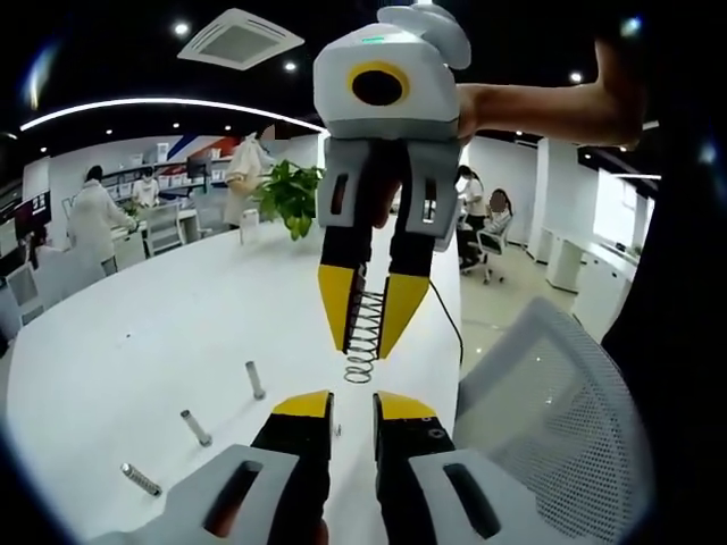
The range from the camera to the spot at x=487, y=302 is 2.29 m.
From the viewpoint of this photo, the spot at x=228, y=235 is 1.14 m away.
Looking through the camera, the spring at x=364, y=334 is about 0.13 m away.
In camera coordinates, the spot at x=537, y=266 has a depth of 3.60 m.
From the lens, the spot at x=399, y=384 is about 0.31 m away.
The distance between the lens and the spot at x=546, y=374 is 0.19 m.
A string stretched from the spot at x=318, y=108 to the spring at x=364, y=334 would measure 0.13 m.
